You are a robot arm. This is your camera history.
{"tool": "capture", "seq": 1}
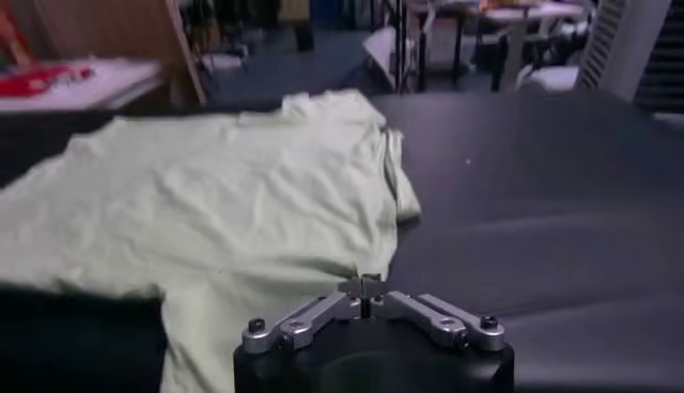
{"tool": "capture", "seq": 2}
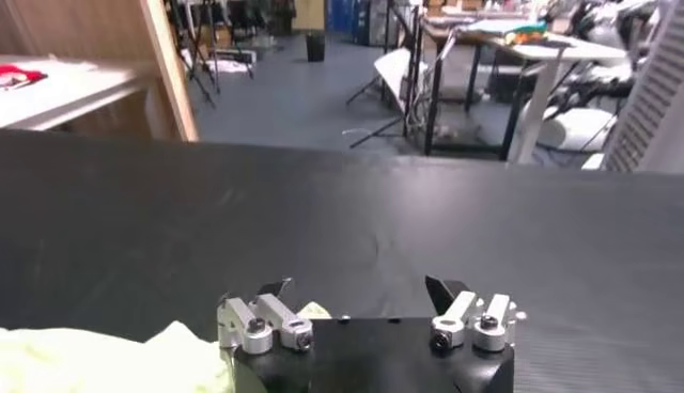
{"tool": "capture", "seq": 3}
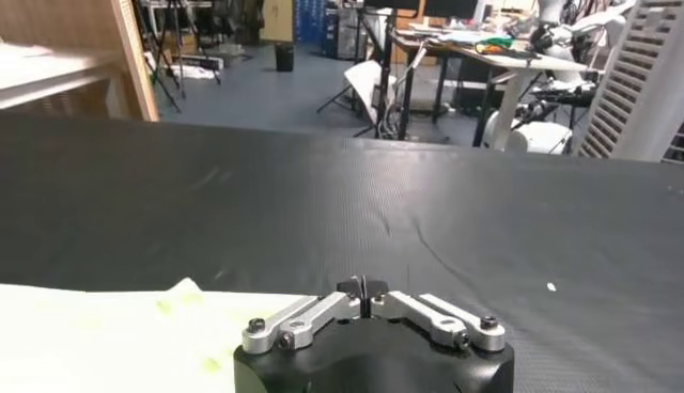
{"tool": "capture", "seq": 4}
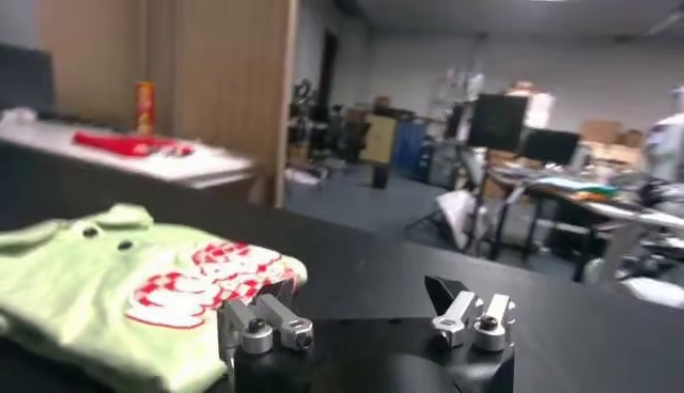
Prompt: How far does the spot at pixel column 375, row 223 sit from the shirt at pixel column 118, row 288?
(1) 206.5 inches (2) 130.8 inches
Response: 2

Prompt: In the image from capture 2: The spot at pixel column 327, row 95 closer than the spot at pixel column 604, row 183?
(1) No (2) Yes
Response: 1

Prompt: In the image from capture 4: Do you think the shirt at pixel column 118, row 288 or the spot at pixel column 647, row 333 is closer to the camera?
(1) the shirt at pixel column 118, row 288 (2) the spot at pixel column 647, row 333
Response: 1

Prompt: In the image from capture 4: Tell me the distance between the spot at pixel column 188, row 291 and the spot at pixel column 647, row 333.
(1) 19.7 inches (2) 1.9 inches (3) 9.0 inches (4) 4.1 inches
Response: 1

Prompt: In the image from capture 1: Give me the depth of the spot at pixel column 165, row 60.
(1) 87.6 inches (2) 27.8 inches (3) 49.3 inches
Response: 3

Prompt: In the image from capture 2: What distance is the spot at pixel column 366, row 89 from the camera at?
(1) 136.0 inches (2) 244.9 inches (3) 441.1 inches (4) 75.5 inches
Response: 1

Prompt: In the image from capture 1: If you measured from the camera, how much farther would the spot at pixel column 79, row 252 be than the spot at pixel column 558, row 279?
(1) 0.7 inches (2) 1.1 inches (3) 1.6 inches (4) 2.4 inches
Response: 4

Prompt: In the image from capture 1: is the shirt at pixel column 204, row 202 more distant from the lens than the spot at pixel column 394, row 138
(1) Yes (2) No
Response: 2

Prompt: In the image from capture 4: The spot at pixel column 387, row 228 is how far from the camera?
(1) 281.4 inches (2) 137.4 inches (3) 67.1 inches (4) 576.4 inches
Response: 2

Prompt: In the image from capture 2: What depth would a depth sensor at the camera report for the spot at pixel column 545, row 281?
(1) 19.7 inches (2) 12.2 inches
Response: 2

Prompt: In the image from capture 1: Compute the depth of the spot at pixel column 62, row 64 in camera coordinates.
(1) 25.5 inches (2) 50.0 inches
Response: 2

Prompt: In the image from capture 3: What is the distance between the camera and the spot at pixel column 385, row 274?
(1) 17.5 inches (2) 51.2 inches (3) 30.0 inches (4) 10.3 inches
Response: 4

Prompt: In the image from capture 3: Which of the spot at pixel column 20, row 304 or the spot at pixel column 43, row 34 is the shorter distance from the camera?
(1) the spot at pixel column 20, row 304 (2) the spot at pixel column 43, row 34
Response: 1

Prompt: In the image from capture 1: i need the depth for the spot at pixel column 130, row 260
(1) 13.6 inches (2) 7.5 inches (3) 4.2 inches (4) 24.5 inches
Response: 1

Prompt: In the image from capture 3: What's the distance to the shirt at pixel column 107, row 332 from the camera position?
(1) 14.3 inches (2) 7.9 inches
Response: 2

